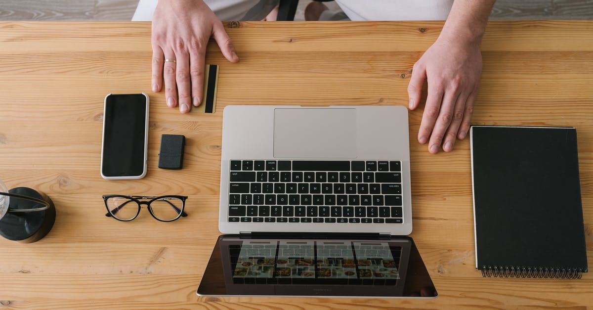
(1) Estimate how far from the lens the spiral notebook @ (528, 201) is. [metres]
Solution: The depth is 0.650 metres.
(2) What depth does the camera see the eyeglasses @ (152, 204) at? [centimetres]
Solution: The depth is 68.0 centimetres.
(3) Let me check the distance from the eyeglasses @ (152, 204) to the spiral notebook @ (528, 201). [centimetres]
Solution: It comes to 60.0 centimetres.
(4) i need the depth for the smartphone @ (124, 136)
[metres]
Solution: I'd estimate 0.696 metres.
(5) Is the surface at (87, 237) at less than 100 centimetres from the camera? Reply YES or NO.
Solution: YES
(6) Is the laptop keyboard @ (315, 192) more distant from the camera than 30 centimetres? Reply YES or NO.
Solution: YES
